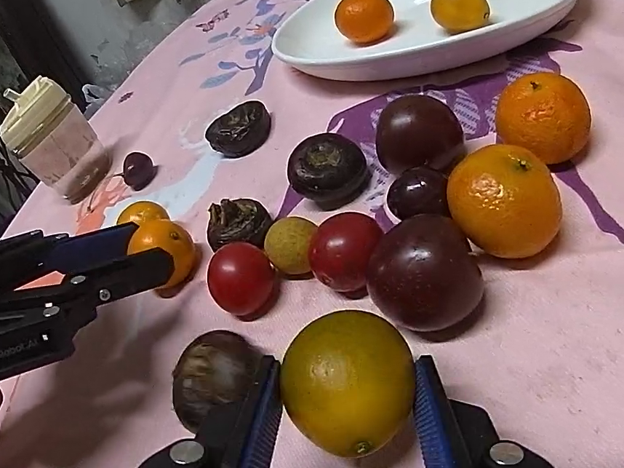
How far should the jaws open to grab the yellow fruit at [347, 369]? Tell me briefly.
Somewhere near 3.6 centimeters.

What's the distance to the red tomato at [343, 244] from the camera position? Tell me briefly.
It's about 16.8 centimeters away.

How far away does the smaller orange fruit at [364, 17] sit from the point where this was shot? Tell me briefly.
30.0 centimeters, roughly.

